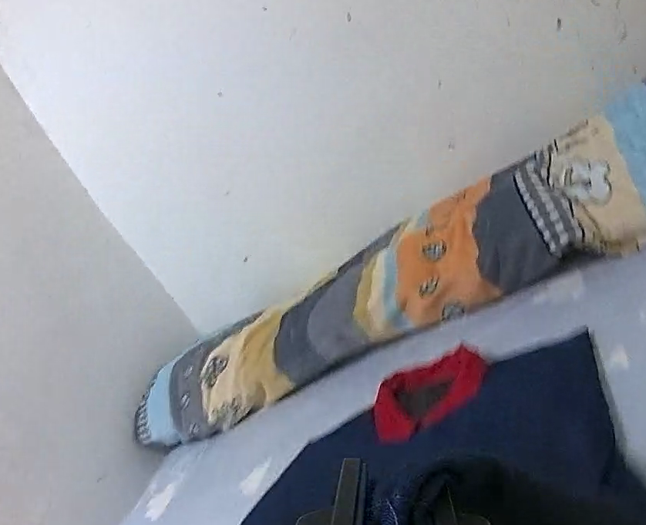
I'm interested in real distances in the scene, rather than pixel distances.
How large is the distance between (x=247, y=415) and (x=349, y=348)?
1.223 feet

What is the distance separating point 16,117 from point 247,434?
1549 millimetres

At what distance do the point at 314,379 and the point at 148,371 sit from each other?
0.735 metres

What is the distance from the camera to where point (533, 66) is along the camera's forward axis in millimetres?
1081

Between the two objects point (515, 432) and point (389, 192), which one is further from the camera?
point (389, 192)

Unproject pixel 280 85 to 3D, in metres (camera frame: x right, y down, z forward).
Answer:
(-0.133, -0.516, 1.304)

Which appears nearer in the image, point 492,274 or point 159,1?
point 492,274

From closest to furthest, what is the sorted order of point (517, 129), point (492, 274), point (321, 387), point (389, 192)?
point (492, 274), point (321, 387), point (517, 129), point (389, 192)

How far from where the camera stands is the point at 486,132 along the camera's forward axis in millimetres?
1189

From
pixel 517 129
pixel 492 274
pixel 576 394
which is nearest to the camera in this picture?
pixel 576 394

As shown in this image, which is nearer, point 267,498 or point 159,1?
point 267,498

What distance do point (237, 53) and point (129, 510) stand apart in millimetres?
1346

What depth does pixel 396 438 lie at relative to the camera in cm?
56.6

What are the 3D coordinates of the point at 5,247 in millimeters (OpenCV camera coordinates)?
(-1015, -96, 1271)

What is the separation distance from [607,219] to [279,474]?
658 mm

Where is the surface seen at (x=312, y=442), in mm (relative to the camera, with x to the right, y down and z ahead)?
(-21, 287, 723)

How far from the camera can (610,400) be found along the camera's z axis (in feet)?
1.271

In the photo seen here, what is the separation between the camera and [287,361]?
0.972 metres

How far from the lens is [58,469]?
1.051 m

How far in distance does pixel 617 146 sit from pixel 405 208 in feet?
2.434

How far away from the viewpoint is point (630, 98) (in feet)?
2.410

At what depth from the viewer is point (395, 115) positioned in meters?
1.245

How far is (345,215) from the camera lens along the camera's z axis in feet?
4.595
